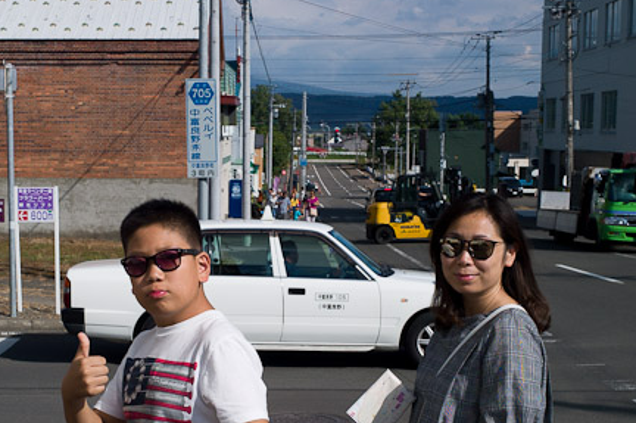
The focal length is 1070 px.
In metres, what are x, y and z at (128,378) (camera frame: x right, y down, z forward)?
(-0.51, 0.44, 2.82)

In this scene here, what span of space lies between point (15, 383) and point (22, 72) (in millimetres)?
23375

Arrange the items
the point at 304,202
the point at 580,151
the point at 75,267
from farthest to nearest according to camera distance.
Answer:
the point at 580,151 → the point at 304,202 → the point at 75,267

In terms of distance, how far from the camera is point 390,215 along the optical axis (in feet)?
132

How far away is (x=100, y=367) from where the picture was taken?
9.09 feet

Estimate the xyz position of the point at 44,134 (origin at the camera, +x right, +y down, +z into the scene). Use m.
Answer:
(-8.23, -2.30, 32.09)

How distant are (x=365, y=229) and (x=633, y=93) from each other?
15494 millimetres

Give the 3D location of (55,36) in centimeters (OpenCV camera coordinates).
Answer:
(-787, -523, 3208)

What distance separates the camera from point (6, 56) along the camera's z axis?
3203 cm

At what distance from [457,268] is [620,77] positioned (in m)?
52.6

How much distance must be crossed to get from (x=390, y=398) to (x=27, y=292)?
14.5m

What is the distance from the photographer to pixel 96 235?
31909 millimetres

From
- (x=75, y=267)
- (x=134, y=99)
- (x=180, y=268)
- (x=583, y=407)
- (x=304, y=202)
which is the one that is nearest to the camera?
(x=180, y=268)

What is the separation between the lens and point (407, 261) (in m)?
28.7

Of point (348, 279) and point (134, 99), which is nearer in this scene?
point (348, 279)

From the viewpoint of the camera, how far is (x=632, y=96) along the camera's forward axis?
51281mm

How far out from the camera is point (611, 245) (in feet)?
114

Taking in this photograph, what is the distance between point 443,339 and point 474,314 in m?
0.12

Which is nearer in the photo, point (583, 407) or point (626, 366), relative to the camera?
point (583, 407)

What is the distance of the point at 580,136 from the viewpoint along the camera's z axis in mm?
59550

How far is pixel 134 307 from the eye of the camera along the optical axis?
1106cm

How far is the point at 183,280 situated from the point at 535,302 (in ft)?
3.51

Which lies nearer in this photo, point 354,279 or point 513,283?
point 513,283
